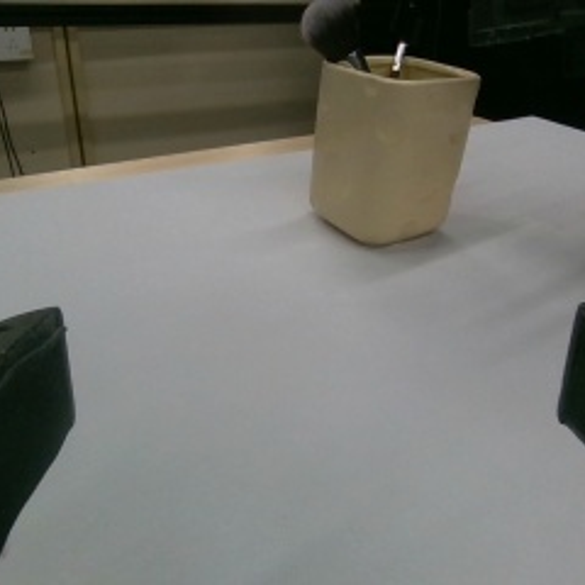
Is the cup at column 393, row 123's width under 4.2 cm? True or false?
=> false
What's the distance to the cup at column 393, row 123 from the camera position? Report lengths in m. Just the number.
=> 0.31
